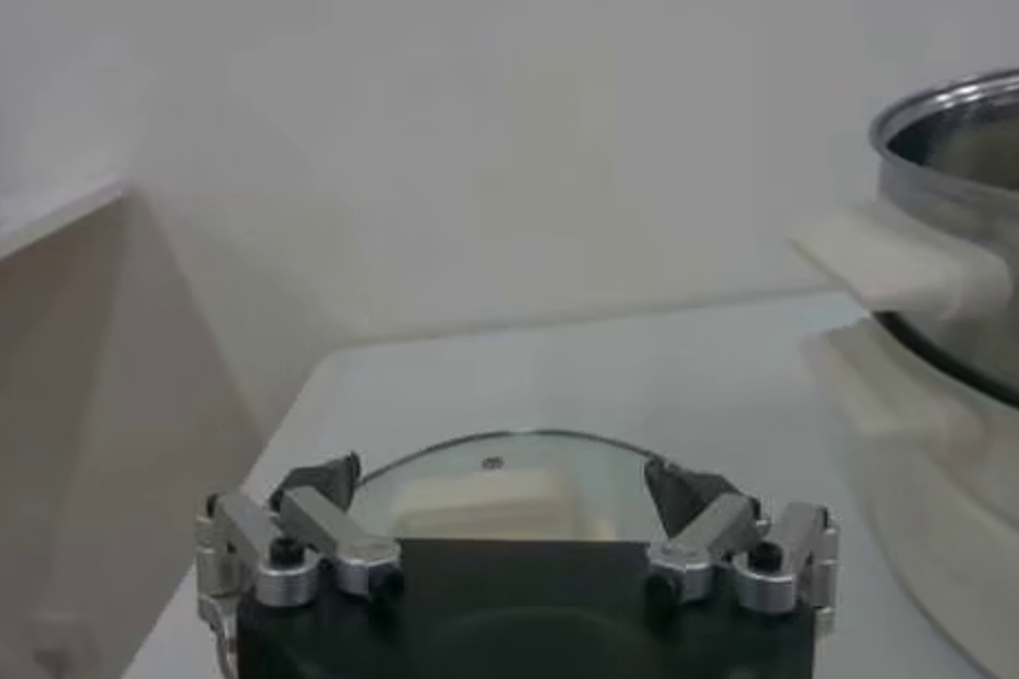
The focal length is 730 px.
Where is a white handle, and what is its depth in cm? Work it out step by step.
Position in the image: (912, 270)
Opposite edges: (812, 227), (995, 310)
Size in pixels = sqrt((995 - 812)^2 + (310 - 227)^2) = 201 px
True size: about 7.3 cm
Distance = focal length * true size / size in pixels = 730 * 7.3 / 201 = 26.5 cm
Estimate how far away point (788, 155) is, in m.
0.621
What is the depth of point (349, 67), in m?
0.645
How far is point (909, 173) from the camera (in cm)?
26.9
